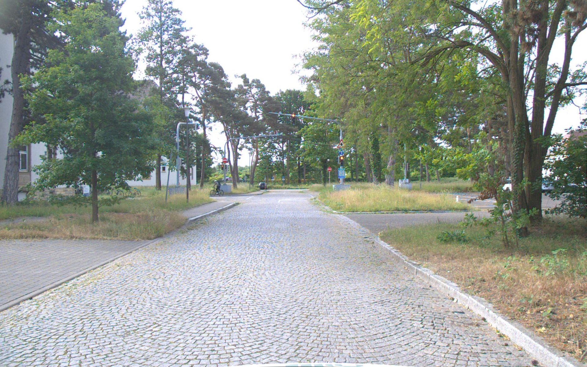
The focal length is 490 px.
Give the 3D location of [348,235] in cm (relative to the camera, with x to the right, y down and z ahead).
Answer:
(142, 149, 1398)

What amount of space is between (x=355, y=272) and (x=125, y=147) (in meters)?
10.3

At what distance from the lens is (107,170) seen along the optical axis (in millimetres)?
15760

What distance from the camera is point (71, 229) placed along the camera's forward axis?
46.8ft

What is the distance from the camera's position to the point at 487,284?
6547 mm

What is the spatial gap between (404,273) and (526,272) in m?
2.56

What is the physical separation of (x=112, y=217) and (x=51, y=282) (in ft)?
33.4

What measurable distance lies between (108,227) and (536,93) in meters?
12.3

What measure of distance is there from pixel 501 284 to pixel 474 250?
3060 millimetres

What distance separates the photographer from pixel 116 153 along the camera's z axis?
16.2 meters

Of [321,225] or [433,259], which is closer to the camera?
[433,259]

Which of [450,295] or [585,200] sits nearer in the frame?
[450,295]

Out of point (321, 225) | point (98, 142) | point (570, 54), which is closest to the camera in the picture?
point (570, 54)

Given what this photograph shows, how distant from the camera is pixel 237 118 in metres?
64.8

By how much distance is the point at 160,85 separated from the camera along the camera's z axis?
59.8m

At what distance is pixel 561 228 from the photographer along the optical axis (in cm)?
1169

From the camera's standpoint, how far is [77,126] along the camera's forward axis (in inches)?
605

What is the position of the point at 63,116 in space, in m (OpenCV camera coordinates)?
(-7.87, -2.03, 16.56)

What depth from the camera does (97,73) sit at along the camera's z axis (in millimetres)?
15791

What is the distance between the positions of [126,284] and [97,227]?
7628 millimetres

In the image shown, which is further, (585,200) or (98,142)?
(98,142)

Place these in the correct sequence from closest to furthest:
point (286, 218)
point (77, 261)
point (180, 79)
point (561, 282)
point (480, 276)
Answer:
point (561, 282), point (480, 276), point (77, 261), point (286, 218), point (180, 79)

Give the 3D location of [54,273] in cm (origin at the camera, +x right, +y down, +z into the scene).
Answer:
(-448, 162, 907)
